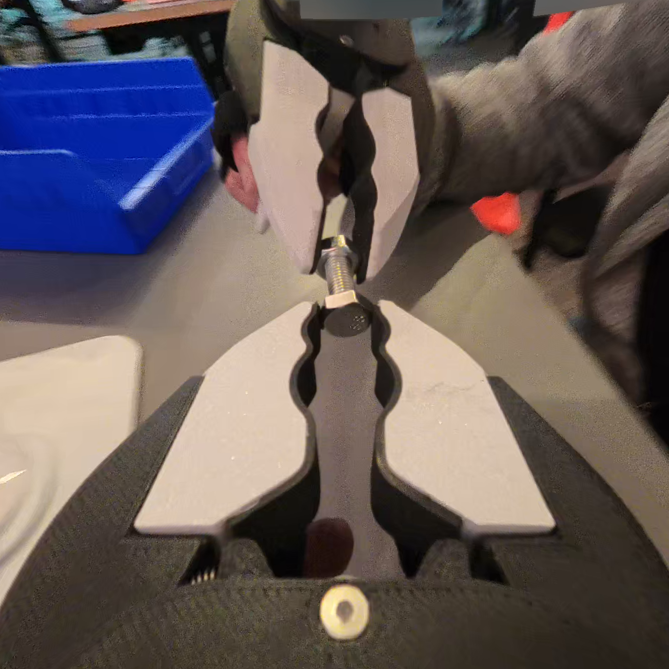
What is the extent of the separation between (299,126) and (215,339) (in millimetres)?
182

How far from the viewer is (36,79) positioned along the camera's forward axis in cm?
46.1

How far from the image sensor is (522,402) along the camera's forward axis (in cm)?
8.5

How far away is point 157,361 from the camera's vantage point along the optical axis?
0.937 feet

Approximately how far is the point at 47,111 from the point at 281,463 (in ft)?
1.976

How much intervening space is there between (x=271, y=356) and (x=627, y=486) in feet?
0.658

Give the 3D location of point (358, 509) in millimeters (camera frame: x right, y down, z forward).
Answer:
(12, 91, 202)

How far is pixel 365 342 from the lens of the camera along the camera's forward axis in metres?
0.274

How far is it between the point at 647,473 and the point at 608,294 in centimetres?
15.0

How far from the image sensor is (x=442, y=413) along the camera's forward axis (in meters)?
0.082

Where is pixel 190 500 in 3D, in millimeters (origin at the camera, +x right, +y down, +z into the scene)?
(-24, 28, 67)

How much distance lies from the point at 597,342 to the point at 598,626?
0.972ft

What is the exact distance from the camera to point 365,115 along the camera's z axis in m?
0.164

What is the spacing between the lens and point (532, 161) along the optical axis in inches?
14.41

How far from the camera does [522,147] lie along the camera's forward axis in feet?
1.163

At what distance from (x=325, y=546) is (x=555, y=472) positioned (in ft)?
0.506

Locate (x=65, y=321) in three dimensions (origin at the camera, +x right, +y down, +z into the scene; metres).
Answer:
(-0.216, -0.010, 0.323)

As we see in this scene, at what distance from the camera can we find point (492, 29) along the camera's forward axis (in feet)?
11.602
